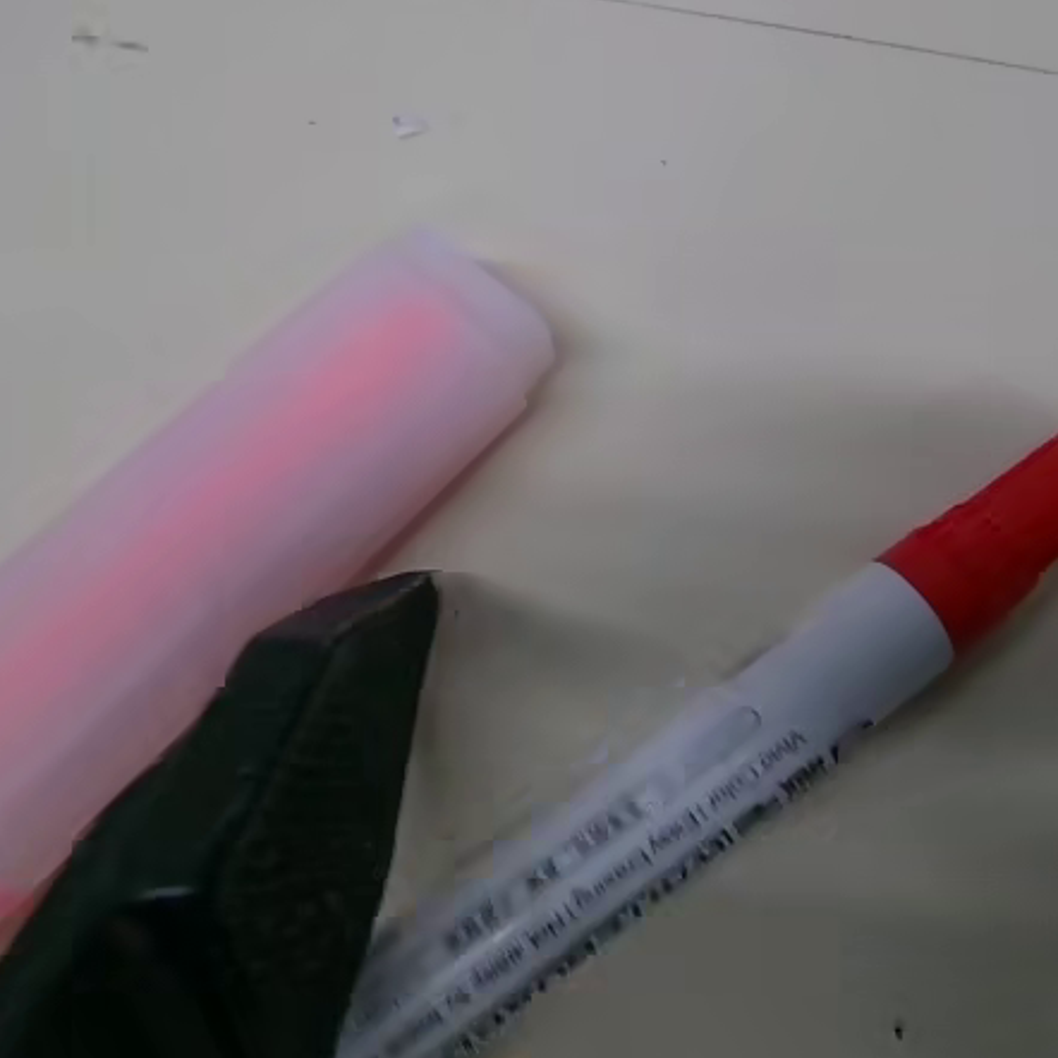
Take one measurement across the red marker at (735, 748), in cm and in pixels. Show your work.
Actual span ≈ 1.3 cm
Edges: (699, 702), (781, 805)
Span in the image = √((781 - 699)² + (805 - 702)²) = 132 px
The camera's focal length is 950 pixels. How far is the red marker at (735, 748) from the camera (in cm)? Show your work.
Depth = focal length · actual span / span in the image = 950 · 1.3 / 132 = 9.4 cm
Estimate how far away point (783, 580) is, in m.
0.10
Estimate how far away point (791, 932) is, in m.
0.09
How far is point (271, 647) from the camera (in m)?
0.07
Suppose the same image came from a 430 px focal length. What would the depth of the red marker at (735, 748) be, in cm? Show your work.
Depth = focal length · actual span / span in the image = 430 · 1.3 / 132 = 4.2 cm
